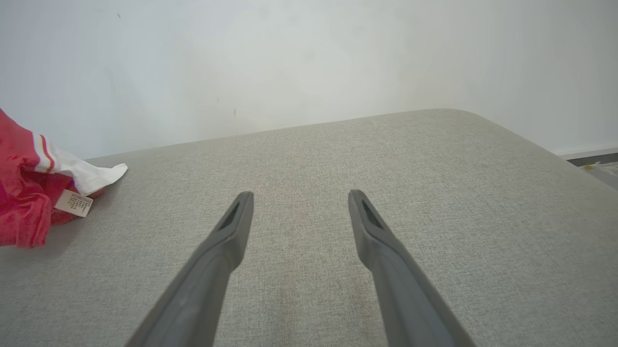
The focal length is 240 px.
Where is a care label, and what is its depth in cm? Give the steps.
Location: (74, 204)
Edges: (59, 198), (89, 209)
Apparent size = √((89 − 59)² + (209 − 198)²) = 32 px
Physical size ≈ 3.4 cm
Distance = focal length × physical size / apparent size = 240 × 3.4 / 32 = 25.5 cm
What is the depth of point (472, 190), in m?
0.242
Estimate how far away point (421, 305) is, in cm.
6.0
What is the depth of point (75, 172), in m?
0.249
